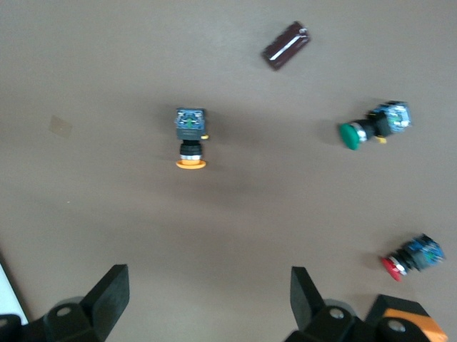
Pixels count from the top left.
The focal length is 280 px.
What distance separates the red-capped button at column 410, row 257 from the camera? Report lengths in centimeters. 41.4 cm
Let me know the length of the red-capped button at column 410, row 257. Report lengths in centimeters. 8.2 cm
